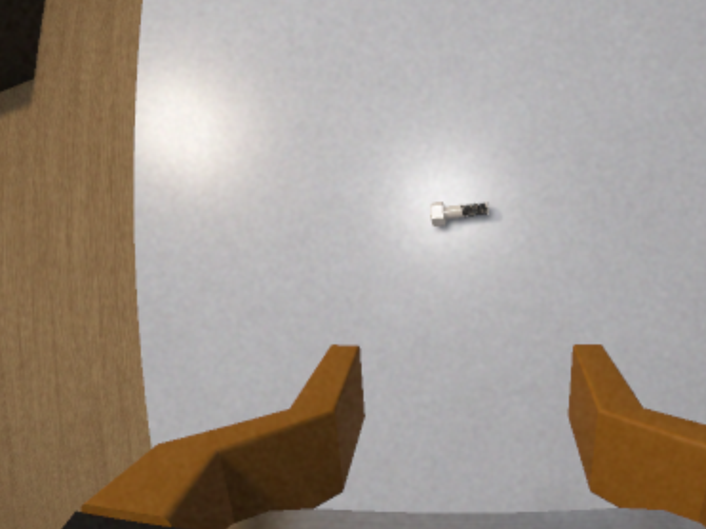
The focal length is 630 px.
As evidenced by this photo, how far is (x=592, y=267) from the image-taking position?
1.119 feet

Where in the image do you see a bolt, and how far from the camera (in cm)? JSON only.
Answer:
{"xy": [455, 212], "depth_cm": 35.7}

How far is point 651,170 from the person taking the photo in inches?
13.24

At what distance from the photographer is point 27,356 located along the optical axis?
159.5 centimetres

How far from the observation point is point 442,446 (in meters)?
0.35

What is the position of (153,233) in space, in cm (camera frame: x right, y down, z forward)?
(-13.9, -2.1, 42.6)

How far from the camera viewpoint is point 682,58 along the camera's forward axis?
33.7cm

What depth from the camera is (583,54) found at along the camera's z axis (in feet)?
1.16

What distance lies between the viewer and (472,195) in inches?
14.39

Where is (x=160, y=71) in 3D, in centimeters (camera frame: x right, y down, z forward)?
(-14.5, -14.0, 44.1)

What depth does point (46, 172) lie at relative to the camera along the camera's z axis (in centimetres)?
164.0
